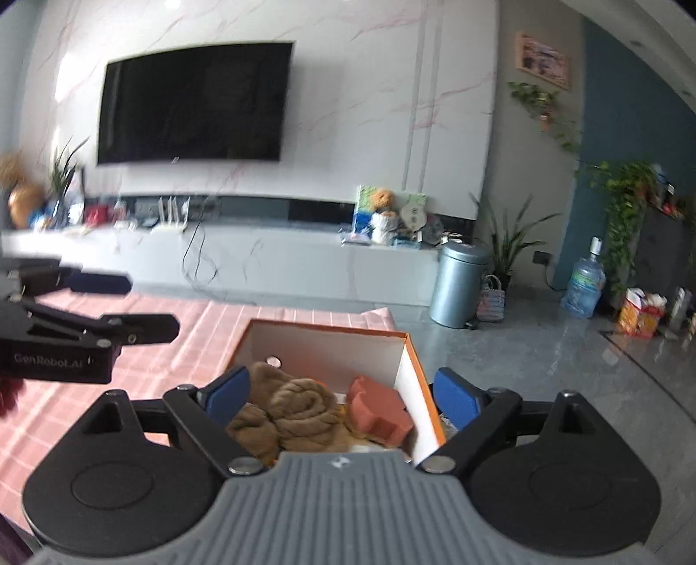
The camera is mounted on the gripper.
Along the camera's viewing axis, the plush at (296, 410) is 0.31 m out.
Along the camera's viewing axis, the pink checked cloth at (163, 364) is 0.45 m out.
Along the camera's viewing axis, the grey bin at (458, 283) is 1.52 m out.
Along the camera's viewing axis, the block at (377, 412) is 0.32 m out.
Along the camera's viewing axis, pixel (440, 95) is 1.60 m out.
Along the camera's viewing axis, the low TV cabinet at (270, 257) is 1.63 m out.
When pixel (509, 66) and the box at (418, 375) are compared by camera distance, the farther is pixel (509, 66).
